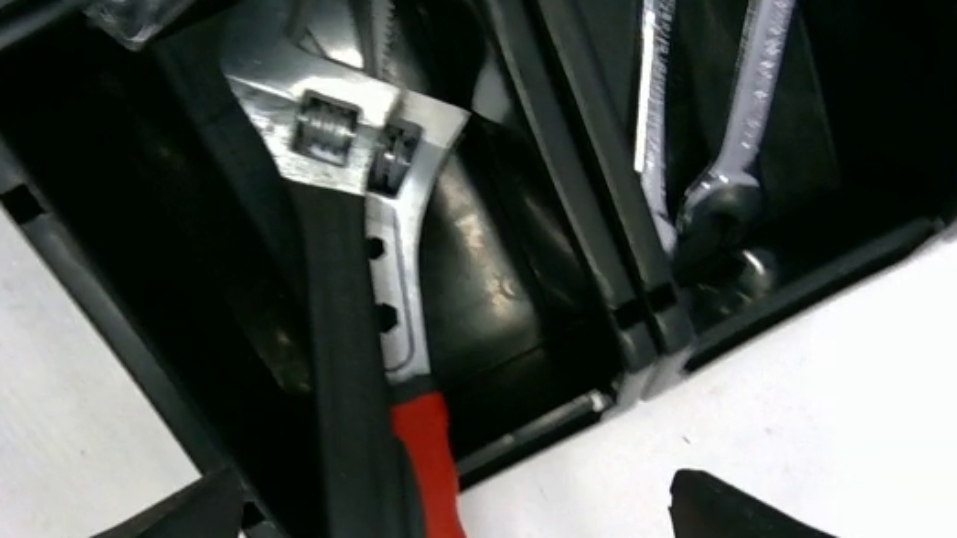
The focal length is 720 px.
how far forward must the claw go to be level with the black-handled adjustable wrench at (337, 350)
Options: 55 mm | 99 mm
=> 55 mm
Along the tool's pointing axis, how far past the tip is the red-handled adjustable wrench at (434, 524)? Roughly is fine.
=> 27 mm
Can you see if the black-handled adjustable wrench at (337, 350) is left of the fingertips?
Options: Yes | No
=> Yes
What's the horizontal offset of the red-handled adjustable wrench at (434, 524) from the tool tip in this view? Roughly is fine.
=> 7 mm left
